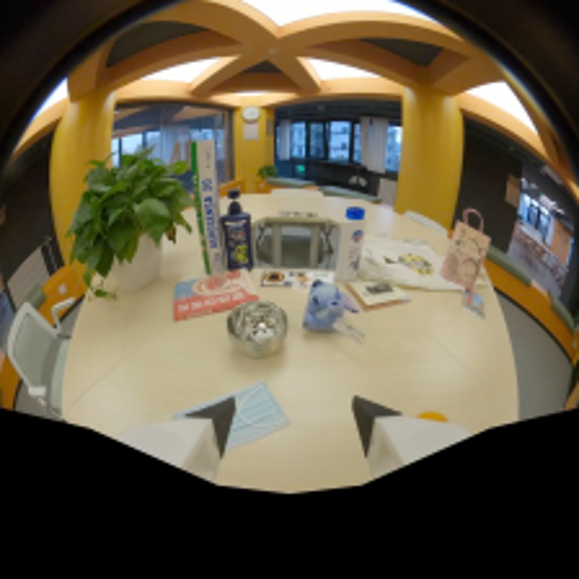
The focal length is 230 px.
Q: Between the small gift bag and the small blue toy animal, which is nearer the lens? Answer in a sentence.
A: The small blue toy animal is in front.
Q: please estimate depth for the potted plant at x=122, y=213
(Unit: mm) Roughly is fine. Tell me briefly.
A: Approximately 356 millimeters.
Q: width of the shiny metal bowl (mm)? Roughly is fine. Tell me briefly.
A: Close to 106 millimeters.
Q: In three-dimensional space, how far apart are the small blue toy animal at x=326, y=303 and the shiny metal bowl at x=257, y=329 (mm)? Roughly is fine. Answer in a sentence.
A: It's about 141 millimeters.
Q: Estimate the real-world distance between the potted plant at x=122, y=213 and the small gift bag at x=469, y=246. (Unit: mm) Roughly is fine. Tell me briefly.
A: Straight line: 989 millimeters.
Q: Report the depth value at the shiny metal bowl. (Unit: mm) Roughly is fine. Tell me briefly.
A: Roughly 421 millimeters from the viewpoint.
